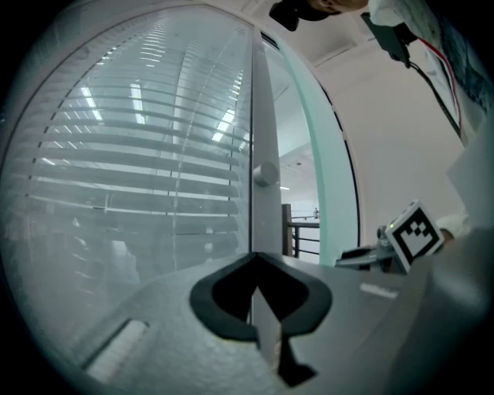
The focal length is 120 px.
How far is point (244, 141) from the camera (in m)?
0.15
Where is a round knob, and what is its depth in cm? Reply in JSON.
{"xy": [265, 173], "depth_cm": 13.4}
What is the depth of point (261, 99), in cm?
15.9
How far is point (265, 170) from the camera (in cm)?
13.6
